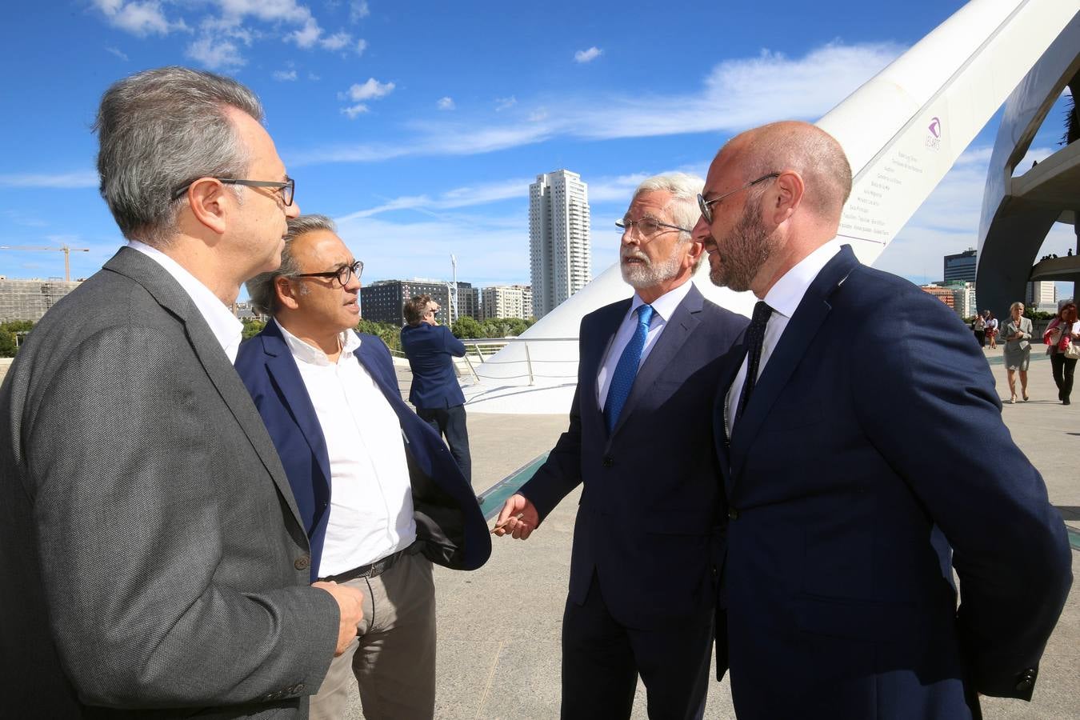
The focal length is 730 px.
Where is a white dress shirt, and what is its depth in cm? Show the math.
Location: (357, 459)
Opposite edges: (342, 334), (378, 558)
Apparent size = sqrt((378 - 342)^2 + (558 - 334)^2) = 227 px
True size: about 47.9 cm
Distance from the camera = focal length * true size / apparent size = 730 * 47.9 / 227 = 154.0 cm
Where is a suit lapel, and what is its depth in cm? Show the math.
Location: (209, 360)
Opposite edges: (129, 247), (302, 526)
Apparent size = sqrt((302 - 129)^2 + (526 - 247)^2) = 328 px
True size: about 43.3 cm
Distance from the camera = focal length * true size / apparent size = 730 * 43.3 / 328 = 96.4 cm
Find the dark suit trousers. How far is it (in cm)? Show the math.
Location: (451, 433)
Opposite edges: (438, 408), (471, 482)
Apparent size = sqrt((471 - 438)^2 + (482 - 408)^2) = 81 px
True size: about 46.4 cm
Distance from the camera = focal length * true size / apparent size = 730 * 46.4 / 81 = 418.2 cm
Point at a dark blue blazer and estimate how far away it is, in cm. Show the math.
Location: (647, 469)
Opposite edges: (628, 624), (696, 287)
Apparent size = sqrt((696 - 628)^2 + (624 - 287)^2) = 344 px
True size: about 71.5 cm
Distance from the camera = focal length * true size / apparent size = 730 * 71.5 / 344 = 151.7 cm
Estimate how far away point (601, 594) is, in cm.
154.2
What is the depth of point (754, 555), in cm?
115.4
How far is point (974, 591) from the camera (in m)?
1.06
